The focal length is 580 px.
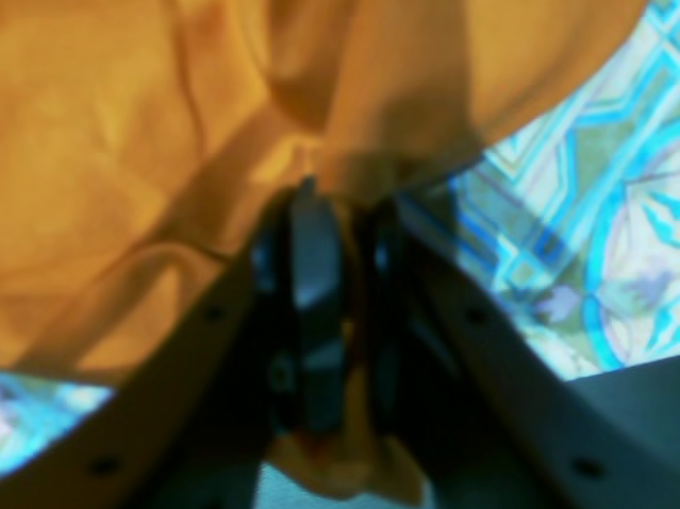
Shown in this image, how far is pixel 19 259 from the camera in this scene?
0.382 feet

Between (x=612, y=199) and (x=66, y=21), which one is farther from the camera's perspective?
(x=612, y=199)

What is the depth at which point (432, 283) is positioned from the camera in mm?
91

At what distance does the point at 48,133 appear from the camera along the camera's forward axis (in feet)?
0.375

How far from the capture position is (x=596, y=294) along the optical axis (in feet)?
0.533

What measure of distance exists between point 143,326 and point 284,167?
45mm

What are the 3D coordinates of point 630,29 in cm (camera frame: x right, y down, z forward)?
(7.4, -5.7, 14.8)

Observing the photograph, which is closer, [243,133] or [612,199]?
[243,133]

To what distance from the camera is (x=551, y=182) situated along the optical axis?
0.502 ft

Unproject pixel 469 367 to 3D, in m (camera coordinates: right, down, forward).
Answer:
(0.016, 0.014, 0.073)

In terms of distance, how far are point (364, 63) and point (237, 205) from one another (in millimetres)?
39

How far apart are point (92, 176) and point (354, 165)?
2.07 inches

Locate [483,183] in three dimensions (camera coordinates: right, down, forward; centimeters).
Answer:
(3.7, -1.8, 14.9)

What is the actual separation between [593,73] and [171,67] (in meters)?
0.103

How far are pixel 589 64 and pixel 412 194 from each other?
5.7 cm

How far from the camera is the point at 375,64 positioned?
0.387 feet

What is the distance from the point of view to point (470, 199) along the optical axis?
0.149 meters

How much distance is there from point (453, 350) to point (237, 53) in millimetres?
77

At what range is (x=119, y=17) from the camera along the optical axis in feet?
0.376

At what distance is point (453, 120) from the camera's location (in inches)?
5.01

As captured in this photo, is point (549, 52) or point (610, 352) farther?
point (610, 352)
